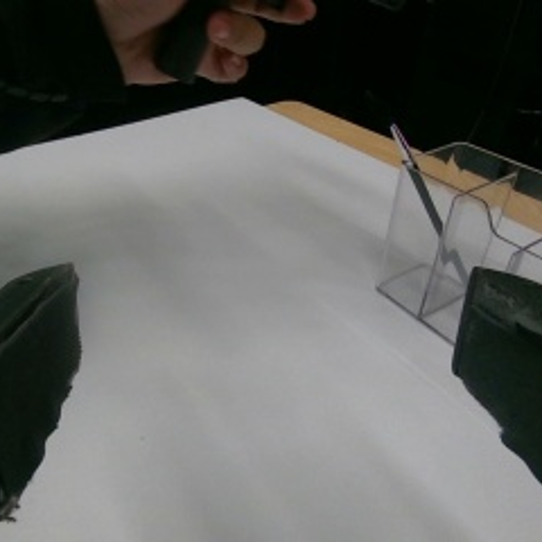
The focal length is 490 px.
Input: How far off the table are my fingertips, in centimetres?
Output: The drop is 15.8 cm.
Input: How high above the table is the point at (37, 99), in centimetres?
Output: It's 14.4 cm up.
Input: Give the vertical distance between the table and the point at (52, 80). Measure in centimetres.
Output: It's 15.5 cm up.
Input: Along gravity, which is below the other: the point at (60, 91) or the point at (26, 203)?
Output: The point at (26, 203) is lower.
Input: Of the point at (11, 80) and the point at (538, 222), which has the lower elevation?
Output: The point at (538, 222) is lower.
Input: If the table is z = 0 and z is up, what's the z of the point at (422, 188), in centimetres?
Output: It's 9.0 cm up.
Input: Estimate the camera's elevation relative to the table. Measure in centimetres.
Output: It's 23.4 cm up.
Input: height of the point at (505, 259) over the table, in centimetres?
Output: It's 7.5 cm up.
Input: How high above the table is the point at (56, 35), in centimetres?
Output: Its height is 17.8 cm.
